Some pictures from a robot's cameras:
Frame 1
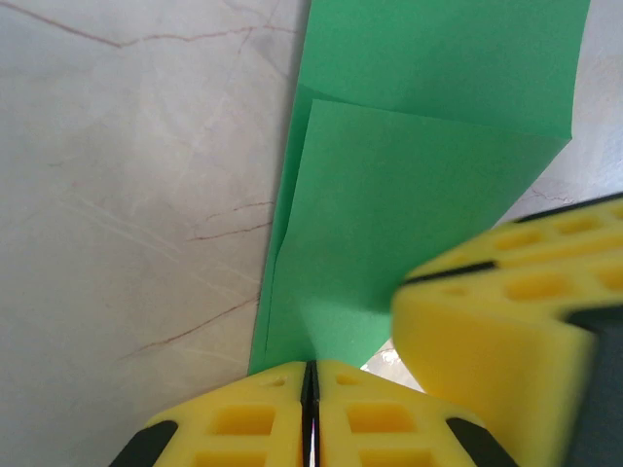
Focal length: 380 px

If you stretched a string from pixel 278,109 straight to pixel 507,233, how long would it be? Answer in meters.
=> 0.062
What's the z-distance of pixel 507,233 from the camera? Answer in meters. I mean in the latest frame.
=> 0.091
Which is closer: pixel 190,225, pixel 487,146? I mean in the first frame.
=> pixel 190,225
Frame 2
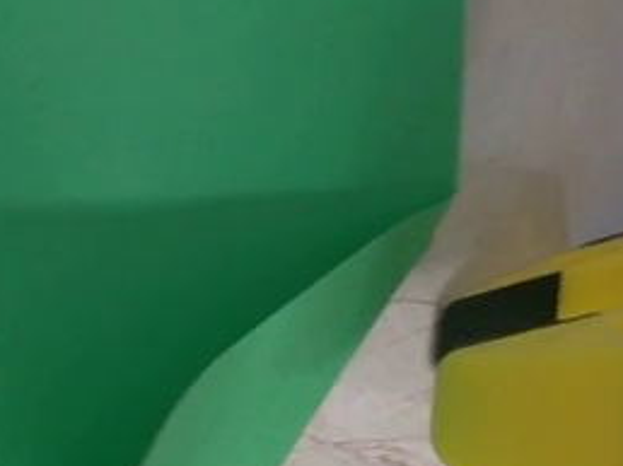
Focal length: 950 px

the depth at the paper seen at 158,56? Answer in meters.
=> 0.134
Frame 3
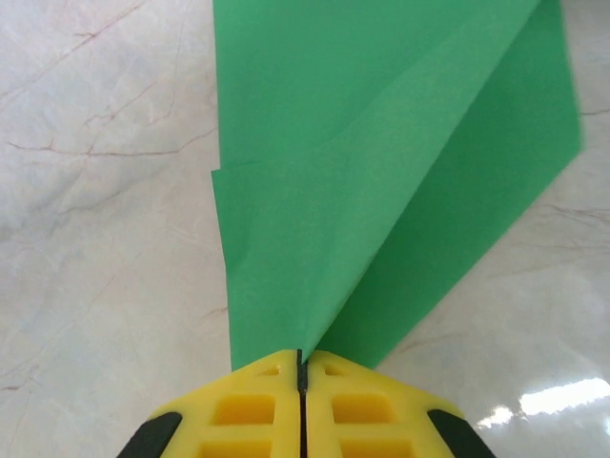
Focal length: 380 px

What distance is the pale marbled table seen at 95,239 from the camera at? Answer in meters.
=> 0.115
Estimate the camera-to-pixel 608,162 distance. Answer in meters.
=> 0.094
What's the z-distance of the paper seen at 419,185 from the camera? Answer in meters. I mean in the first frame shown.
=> 0.089
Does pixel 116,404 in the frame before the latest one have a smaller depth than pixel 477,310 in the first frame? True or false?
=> false
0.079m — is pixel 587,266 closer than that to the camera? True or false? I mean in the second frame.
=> false
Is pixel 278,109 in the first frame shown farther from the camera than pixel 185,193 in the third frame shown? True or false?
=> false
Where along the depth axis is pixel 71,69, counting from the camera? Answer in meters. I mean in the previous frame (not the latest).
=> 0.126
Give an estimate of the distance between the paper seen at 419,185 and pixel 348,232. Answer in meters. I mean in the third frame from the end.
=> 0.021
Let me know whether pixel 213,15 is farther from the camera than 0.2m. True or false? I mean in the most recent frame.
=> false
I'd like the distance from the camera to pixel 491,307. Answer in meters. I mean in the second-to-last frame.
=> 0.176
